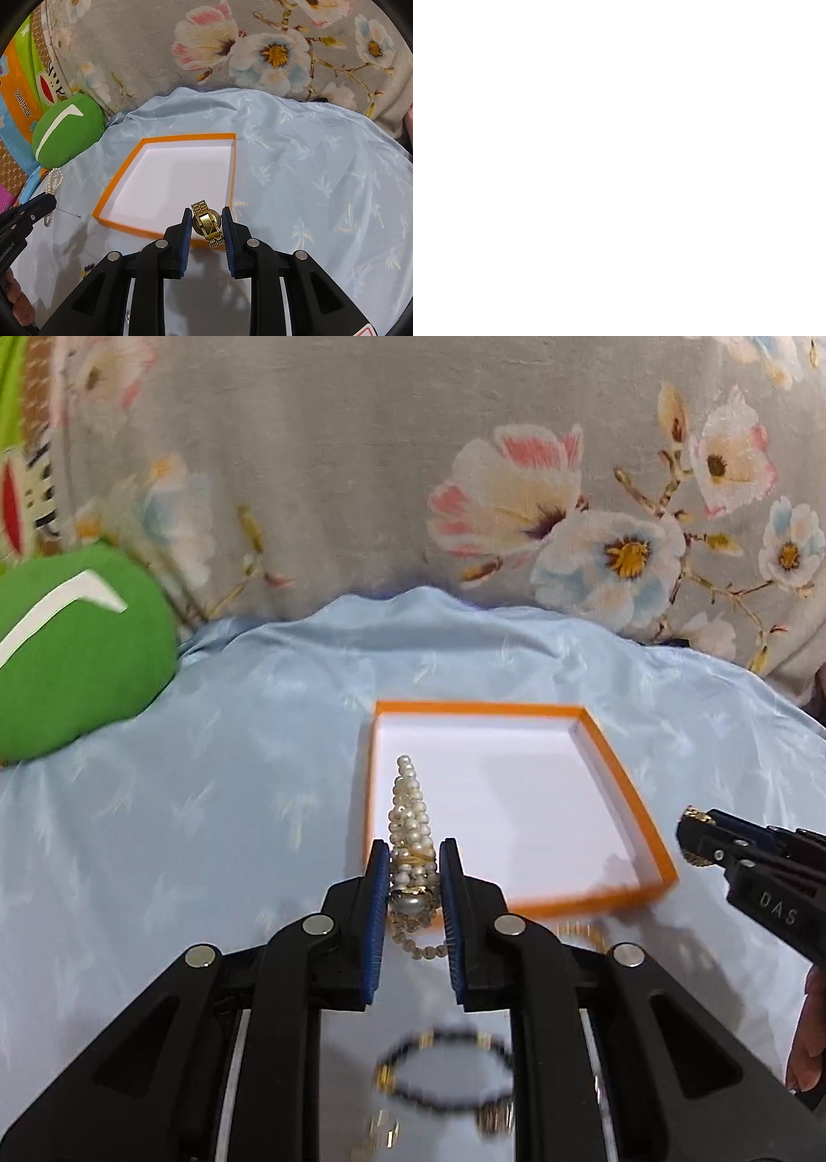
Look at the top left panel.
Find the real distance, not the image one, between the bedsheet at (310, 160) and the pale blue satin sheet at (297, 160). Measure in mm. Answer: 27
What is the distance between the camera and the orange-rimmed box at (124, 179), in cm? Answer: 28.1
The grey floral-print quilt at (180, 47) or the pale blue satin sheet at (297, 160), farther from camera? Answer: grey floral-print quilt
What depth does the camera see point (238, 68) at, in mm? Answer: 342
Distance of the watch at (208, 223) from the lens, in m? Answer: 0.107
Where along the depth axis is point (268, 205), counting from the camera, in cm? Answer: 20.8
